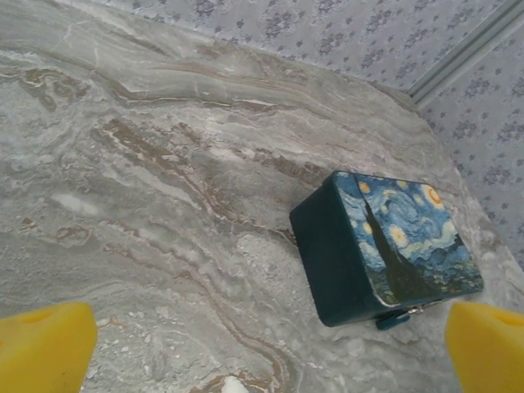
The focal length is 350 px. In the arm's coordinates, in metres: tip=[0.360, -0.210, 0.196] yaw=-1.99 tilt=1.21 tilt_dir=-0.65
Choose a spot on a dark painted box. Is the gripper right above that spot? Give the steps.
Dark painted box: at (384, 254)
Where the gripper would land: below the image
Error right in the image ≈ 0.175 m
Error up in the image ≈ 0.121 m
Image right, in the arm's axes = (cos(yaw), sin(yaw)) = (cos(-1.99), sin(-1.99)) = (-0.407, -0.913)
Image up, in the arm's axes = (-sin(yaw), cos(yaw)) = (0.913, -0.407)
Move = error right · image right + error up · image up = 0.175 · (-0.407, -0.913) + 0.121 · (0.913, -0.407) = (0.039, -0.209) m
New position = tip + move = (0.360, -0.210) + (0.039, -0.209) = (0.399, -0.419) m
Distance to move = √(0.039² + (-0.209)²) = 0.213 m
Lined up (within 0.02 m)? 0.213 ≥ 0.02, so no
